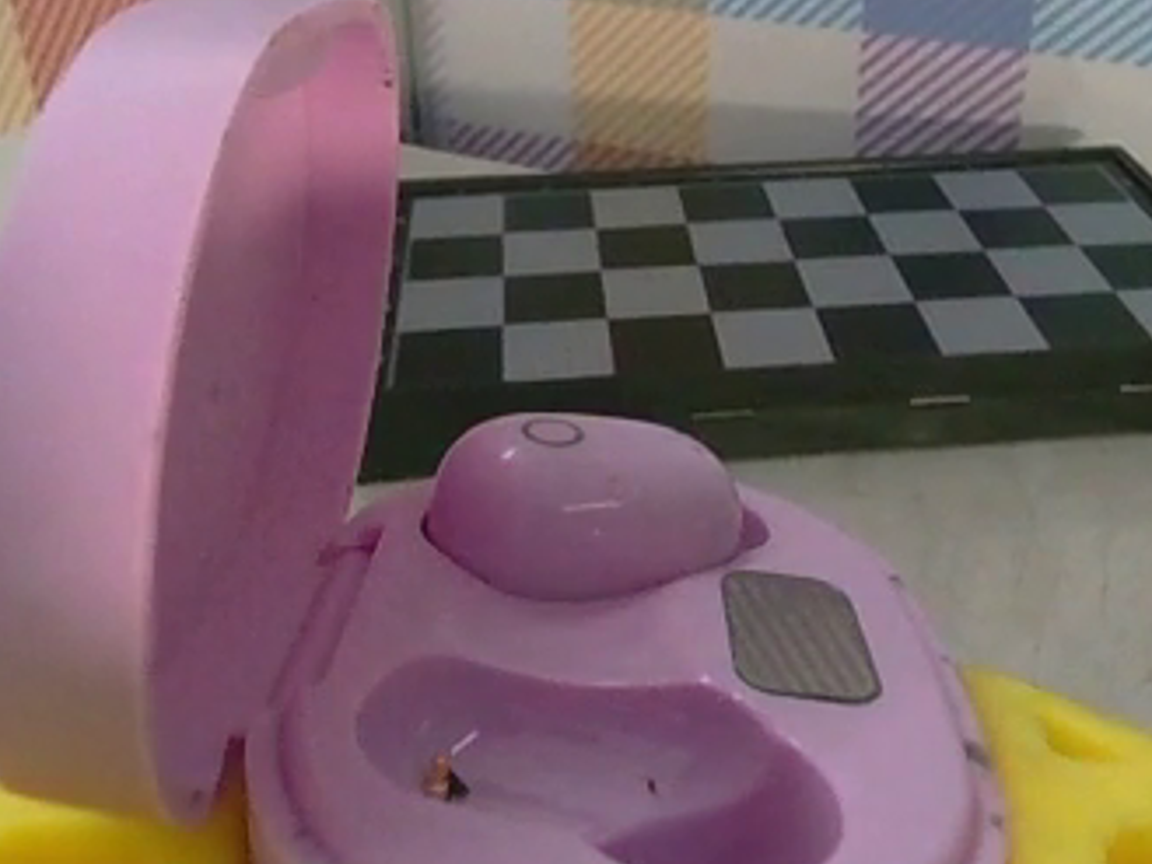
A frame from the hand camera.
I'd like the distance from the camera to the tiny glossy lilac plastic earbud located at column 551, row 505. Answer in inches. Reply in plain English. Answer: The tiny glossy lilac plastic earbud located at column 551, row 505 has a depth from the camera of 3 inches.
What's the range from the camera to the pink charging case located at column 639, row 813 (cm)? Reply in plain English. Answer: From the lens, the pink charging case located at column 639, row 813 is about 7 centimeters away.
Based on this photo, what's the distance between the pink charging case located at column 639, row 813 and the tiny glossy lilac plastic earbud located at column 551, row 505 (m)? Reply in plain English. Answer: Between the pink charging case located at column 639, row 813 and the tiny glossy lilac plastic earbud located at column 551, row 505, the distance is 0.02 meters.
